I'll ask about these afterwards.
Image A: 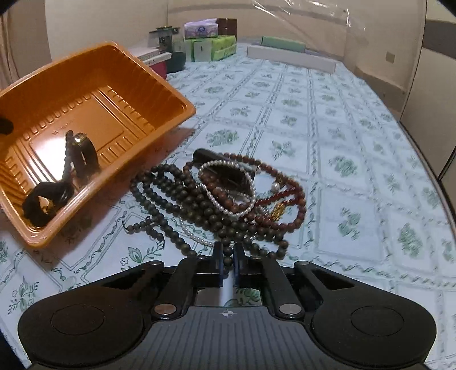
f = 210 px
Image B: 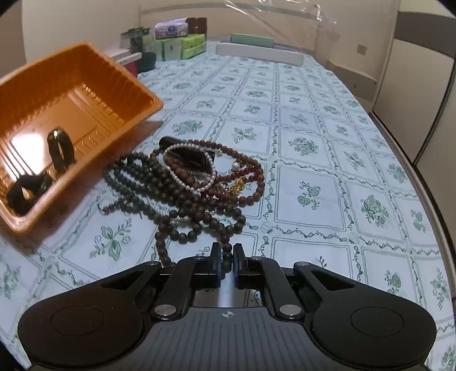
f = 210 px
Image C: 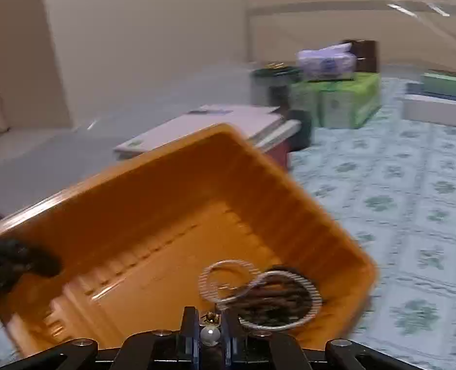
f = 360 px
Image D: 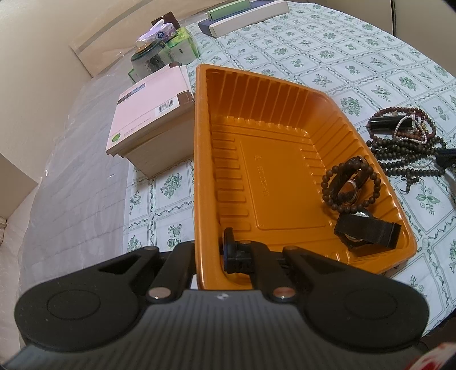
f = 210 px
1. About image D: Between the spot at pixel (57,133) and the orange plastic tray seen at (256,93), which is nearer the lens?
The orange plastic tray seen at (256,93)
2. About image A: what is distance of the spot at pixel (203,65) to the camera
~61.3 centimeters
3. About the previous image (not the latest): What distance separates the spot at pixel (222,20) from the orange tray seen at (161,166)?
~179.2 centimeters
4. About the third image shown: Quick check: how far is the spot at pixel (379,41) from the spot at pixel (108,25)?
~129.6 centimeters
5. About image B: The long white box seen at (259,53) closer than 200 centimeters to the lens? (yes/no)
Yes
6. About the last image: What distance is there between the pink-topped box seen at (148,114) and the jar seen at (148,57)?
~27.8 centimeters
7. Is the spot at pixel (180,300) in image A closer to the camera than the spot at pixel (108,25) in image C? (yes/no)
Yes
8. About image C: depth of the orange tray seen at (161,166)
~31.6 centimeters
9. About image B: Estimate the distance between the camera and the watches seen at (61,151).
~19.0 centimeters
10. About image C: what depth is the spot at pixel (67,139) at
~108.4 centimeters
